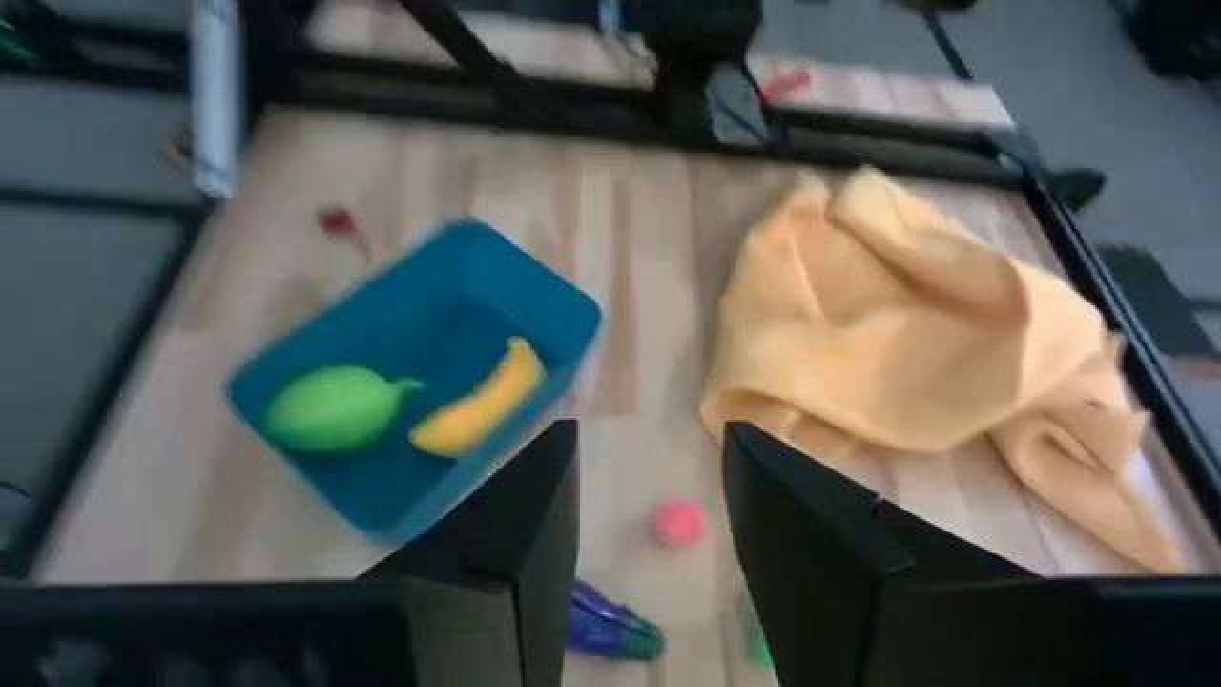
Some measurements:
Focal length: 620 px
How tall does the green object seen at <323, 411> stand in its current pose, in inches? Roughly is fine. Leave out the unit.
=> 2
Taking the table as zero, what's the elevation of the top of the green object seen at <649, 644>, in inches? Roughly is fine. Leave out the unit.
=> 1
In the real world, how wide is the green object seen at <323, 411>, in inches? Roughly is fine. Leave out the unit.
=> 2
